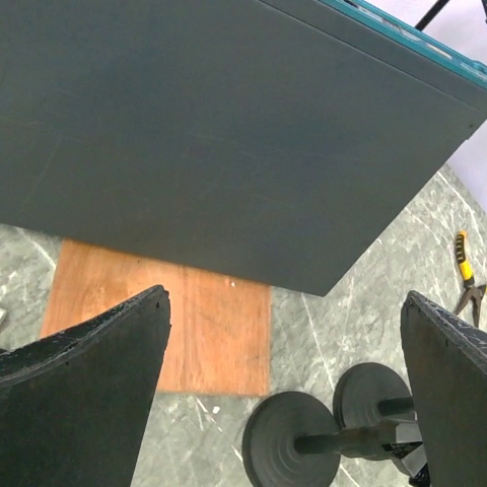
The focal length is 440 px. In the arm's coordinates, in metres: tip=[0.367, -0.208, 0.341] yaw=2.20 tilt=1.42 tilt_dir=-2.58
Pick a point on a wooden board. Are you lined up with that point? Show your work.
Wooden board: pixel (216, 359)
Spot straight below the gripper: (137, 419)
Gap right in the picture ≈ 0.063 m
Gap up in the picture ≈ 0.062 m
Picture right, in the arm's axes = (cos(yaw), sin(yaw)) = (cos(2.20), sin(2.20)) = (-0.589, 0.808)
Picture up, in the arm's axes = (-sin(yaw), cos(yaw)) = (-0.808, -0.589)
Move = gap right · picture right + gap up · picture up = 0.063 · (-0.589, 0.808) + 0.062 · (-0.808, -0.589) = (-0.087, 0.014) m
Goal = tip + move = (0.367, -0.208) + (-0.087, 0.014) = (0.280, -0.194) m
Length of the move = √((-0.087)² + 0.014²) = 0.088 m
Lined up (within 0.02 m)? 0.088 ≥ 0.02, so no
